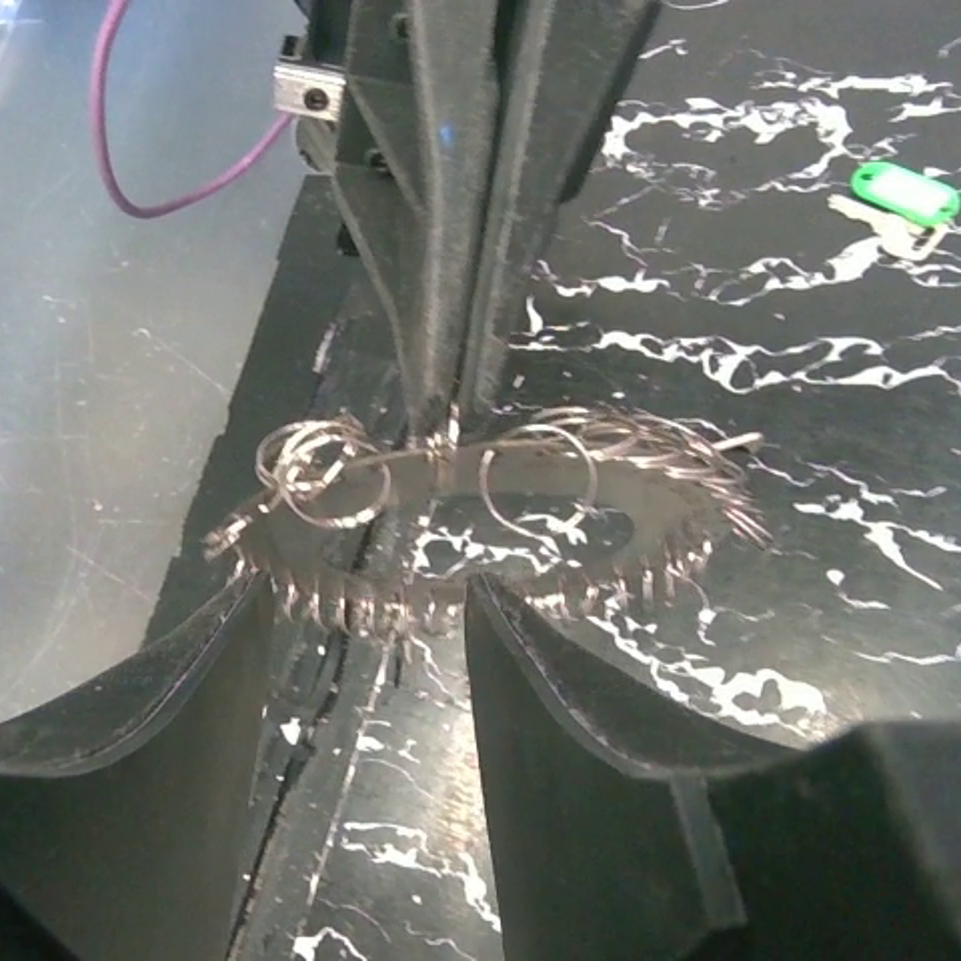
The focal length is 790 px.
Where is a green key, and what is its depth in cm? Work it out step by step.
Location: (891, 189)
Opposite edges: (856, 174), (956, 214)
Size in pixels = √((956 - 856)² + (214 - 174)²) = 108 px
Real size ≈ 4.9 cm
Depth = focal length × real size / size in pixels = 790 × 4.9 / 108 = 35.8 cm
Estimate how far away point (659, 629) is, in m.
0.37
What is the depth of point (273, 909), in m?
0.41
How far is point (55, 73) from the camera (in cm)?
67.4
